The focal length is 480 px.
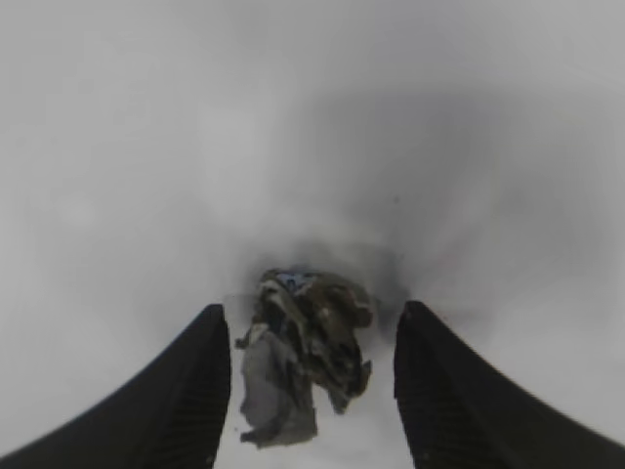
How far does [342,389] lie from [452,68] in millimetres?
72

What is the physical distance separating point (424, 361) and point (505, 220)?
0.129 feet

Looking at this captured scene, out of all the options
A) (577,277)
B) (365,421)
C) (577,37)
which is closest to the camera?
(577,37)

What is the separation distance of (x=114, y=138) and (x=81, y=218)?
0.024m

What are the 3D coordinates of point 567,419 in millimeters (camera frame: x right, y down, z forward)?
(37, 30, 71)

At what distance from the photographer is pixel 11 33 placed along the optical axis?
0.336 feet

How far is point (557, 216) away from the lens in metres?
0.110

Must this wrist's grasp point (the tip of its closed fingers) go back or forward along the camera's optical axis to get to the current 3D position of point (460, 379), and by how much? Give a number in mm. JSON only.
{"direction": "back", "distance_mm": 39}

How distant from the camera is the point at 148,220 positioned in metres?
0.118

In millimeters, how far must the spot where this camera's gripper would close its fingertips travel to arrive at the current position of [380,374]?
29

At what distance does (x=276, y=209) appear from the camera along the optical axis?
11.4 cm

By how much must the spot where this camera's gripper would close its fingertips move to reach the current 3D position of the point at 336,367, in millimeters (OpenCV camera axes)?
(6, 8, -16)

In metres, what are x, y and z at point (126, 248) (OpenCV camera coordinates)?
(-0.048, 0.008, 0.122)

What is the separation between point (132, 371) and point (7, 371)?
3.9 centimetres

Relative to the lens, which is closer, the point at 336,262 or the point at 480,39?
the point at 480,39

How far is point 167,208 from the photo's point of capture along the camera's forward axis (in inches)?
4.58

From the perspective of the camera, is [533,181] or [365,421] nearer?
[533,181]

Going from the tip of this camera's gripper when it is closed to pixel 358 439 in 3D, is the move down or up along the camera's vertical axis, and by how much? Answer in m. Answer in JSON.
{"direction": "down", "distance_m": 0.041}

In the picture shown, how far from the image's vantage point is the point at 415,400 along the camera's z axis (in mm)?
101

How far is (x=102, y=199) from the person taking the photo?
0.117 m

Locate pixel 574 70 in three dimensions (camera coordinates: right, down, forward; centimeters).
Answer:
(5.2, -2.9, 9.7)

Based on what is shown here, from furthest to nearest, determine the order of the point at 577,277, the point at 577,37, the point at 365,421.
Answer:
the point at 365,421 → the point at 577,277 → the point at 577,37

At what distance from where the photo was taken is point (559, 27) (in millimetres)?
94

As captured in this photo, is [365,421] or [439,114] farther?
[365,421]

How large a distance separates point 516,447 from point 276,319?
53 mm

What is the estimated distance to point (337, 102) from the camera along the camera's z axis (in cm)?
10.3

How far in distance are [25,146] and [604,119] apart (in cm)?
12.8
